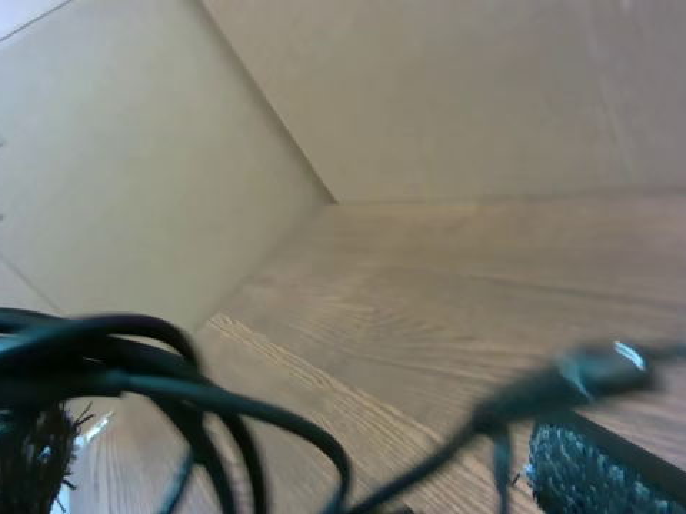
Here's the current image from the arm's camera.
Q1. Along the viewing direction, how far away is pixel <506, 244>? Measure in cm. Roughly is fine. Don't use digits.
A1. Sixty-four centimetres.

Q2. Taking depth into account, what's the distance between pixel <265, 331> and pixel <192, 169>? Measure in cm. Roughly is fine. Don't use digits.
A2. Forty-one centimetres.

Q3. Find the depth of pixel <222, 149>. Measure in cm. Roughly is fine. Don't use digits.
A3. One hundred two centimetres.

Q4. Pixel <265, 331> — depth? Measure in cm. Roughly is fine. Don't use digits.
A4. Eighty-four centimetres.

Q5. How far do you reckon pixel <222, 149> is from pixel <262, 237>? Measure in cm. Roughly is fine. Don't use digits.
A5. Twenty-two centimetres.

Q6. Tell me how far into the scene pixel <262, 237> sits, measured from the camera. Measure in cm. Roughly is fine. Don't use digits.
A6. One hundred ten centimetres.

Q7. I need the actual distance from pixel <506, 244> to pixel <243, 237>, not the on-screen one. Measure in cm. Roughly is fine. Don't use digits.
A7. Sixty-three centimetres.

